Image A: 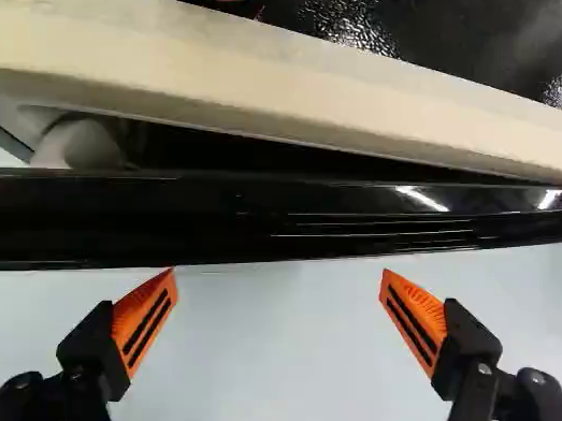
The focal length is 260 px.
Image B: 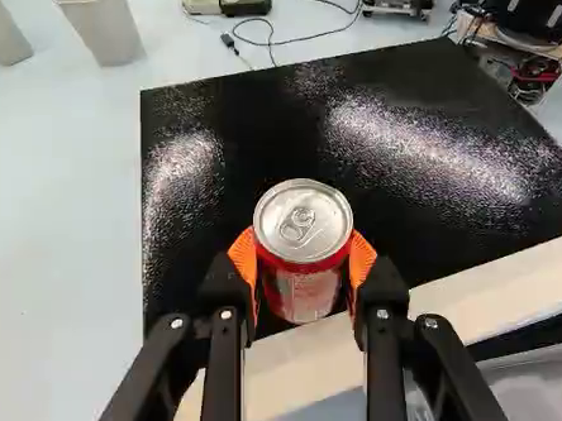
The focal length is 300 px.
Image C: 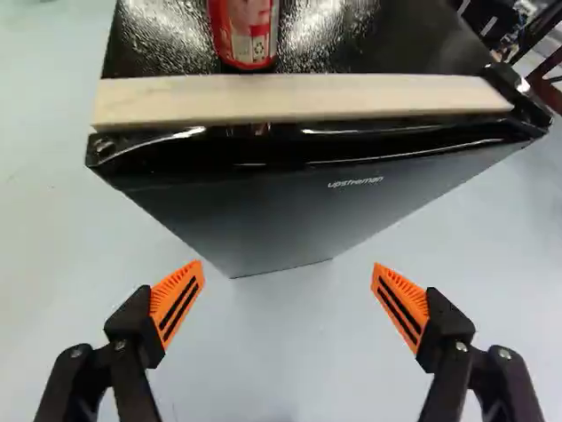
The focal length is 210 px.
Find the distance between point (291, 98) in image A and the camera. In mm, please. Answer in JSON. {"value_mm": 132}
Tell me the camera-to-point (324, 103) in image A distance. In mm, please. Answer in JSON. {"value_mm": 137}
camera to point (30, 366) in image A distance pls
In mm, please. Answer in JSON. {"value_mm": 671}
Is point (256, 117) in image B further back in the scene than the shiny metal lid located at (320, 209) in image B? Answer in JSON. {"value": true}
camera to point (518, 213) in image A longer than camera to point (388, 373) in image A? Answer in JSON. {"value": false}
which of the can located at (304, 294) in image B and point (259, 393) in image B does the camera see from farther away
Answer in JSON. {"value": "point (259, 393) in image B"}
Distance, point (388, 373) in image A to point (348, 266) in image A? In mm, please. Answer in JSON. {"value_mm": 422}
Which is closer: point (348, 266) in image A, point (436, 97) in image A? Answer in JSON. {"value": "point (436, 97) in image A"}
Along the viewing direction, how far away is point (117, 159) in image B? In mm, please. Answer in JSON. {"value_mm": 1431}
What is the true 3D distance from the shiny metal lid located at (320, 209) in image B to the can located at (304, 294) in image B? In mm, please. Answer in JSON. {"value_mm": 55}
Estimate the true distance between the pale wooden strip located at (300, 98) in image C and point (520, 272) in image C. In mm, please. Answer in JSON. {"value_mm": 1589}
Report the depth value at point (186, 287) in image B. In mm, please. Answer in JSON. {"value_mm": 269}
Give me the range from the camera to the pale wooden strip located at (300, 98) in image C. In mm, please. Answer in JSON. {"value_mm": 204}
